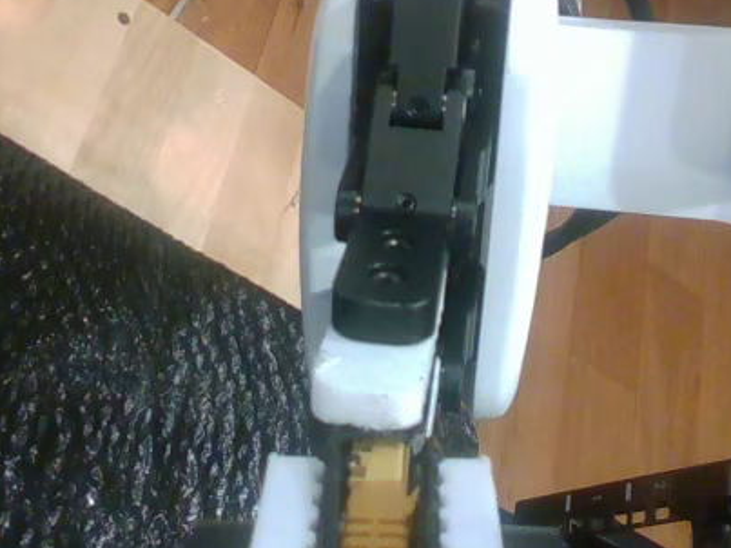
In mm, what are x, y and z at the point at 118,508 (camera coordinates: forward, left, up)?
(479, 105, -100)

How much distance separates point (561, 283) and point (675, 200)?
1.91m

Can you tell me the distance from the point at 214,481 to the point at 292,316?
0.10 meters

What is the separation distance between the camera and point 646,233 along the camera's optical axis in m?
2.41

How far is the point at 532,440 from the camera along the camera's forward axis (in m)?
1.99

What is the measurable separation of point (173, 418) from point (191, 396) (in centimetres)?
1.4

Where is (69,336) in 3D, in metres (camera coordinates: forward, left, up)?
(0.481, 0.127, -0.027)

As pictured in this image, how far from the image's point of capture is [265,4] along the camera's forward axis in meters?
2.01

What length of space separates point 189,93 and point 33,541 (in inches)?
13.03

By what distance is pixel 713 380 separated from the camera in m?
2.43

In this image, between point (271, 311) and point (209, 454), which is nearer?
point (209, 454)

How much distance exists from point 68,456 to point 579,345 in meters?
1.77

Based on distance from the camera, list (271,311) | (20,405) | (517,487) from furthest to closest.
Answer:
1. (517,487)
2. (271,311)
3. (20,405)

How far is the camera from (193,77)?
0.70 meters

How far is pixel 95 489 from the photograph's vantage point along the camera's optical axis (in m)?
0.47

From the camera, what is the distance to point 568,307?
2.16 metres

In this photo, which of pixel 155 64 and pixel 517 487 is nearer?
pixel 155 64

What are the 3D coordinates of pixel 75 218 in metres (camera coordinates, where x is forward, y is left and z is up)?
(0.496, 0.129, 0.025)

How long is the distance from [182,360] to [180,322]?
0.02 m

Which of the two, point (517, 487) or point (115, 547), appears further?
point (517, 487)

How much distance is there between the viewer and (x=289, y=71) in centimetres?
200.1

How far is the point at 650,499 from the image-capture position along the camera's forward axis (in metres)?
0.63

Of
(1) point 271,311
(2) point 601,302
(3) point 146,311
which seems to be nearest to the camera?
(3) point 146,311
